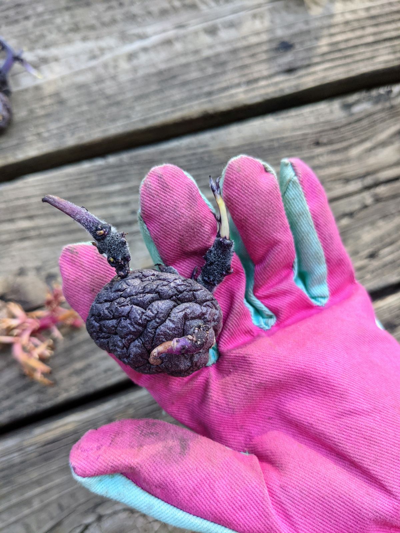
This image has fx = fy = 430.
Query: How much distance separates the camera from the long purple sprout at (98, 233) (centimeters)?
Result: 14.5 cm
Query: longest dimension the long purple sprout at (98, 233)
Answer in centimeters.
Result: 3.8 cm
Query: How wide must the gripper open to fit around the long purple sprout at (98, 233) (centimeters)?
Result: 0.8 cm
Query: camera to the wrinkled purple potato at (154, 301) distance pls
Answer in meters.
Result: 0.153 m
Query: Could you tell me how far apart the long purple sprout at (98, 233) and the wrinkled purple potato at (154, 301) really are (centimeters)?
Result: 3.1 cm
